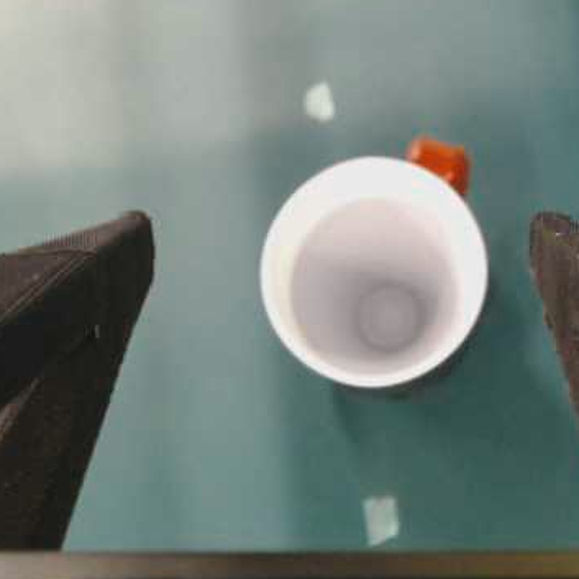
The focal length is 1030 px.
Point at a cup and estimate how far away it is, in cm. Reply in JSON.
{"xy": [376, 251], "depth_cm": 40.8}
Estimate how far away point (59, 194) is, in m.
0.47
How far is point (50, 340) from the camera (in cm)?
9.0
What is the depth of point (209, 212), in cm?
45.8
